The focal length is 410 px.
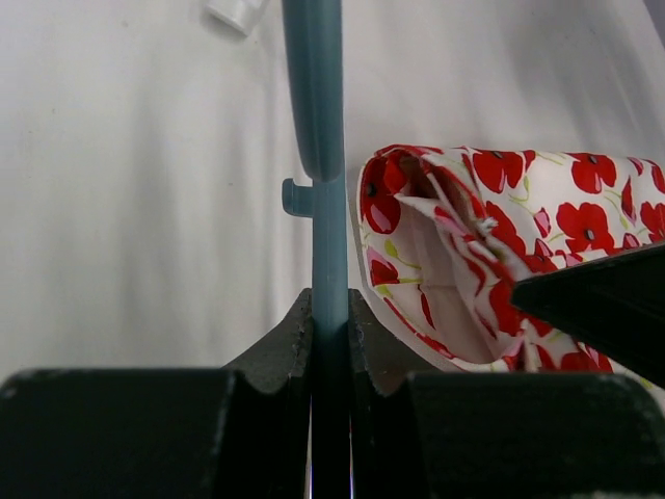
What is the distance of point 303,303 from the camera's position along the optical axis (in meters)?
0.128

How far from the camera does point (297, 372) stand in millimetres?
79

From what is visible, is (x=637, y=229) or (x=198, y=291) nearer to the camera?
(x=198, y=291)

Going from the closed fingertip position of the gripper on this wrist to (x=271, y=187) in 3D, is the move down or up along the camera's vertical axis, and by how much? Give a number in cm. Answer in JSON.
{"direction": "up", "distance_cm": 5.7}

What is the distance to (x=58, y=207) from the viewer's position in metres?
0.197

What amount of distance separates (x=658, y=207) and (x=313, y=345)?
46.3 cm

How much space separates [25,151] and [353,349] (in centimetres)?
20.2

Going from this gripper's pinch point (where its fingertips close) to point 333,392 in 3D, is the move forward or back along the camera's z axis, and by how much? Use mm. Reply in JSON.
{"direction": "back", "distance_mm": 52}

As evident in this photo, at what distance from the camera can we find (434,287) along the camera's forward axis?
271 millimetres

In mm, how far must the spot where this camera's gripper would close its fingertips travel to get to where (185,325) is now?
93

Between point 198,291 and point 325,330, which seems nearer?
point 325,330

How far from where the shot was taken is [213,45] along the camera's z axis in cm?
26.7

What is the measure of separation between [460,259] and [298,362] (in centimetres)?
21.1

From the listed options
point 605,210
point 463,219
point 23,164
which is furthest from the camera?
point 605,210

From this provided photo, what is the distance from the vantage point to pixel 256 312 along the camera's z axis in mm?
220

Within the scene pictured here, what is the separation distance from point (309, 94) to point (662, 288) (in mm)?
150

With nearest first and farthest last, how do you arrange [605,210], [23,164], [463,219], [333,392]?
[333,392] < [23,164] < [463,219] < [605,210]

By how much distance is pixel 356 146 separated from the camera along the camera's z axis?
28.9cm

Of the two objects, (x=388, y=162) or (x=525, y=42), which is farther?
(x=525, y=42)

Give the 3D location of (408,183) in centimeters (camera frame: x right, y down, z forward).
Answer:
(5.5, -4.9, 29.0)

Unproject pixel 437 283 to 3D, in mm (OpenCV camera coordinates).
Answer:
(71, 21, 273)

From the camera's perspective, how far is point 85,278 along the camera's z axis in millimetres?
192

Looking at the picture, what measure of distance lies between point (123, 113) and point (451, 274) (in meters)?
0.225

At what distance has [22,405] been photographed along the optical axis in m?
0.033

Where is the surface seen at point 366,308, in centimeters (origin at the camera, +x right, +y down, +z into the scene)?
(1.0, 1.8, 12.5)

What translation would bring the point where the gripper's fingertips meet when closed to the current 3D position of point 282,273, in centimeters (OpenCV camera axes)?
(-2.7, -0.5, 8.4)

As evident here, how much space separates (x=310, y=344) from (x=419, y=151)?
21.7cm
